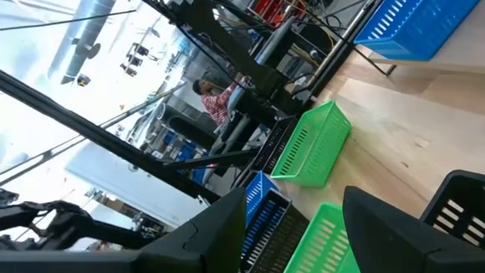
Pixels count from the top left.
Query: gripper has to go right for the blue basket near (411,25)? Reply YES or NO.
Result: YES
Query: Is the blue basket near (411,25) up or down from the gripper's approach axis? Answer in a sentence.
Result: The gripper should go up.
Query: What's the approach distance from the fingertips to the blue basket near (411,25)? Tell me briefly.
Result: Approx. 23.2 cm.
